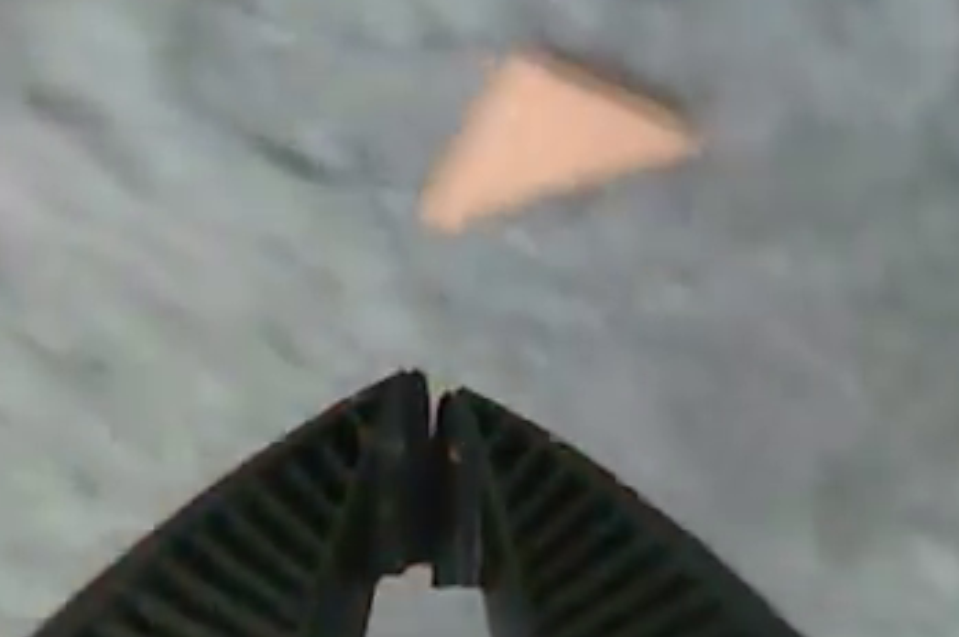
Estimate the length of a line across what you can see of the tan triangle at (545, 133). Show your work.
True span ≈ 2.4 cm
Edge pixels: (520, 51), (564, 193)
Span in the image = √((564 - 520)² + (193 - 51)²) = 149 px
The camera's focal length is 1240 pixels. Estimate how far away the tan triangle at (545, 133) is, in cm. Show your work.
Distance from the camera = focal length × true span / span in the image = 1240 × 2.4 / 149 = 20.0 cm
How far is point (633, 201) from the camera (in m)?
0.210
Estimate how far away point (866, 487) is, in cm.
23.6
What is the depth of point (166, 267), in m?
0.222
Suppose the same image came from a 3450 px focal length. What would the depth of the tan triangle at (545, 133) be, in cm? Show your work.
Distance from the camera = focal length × true span / span in the image = 3450 × 2.4 / 149 = 55.6 cm
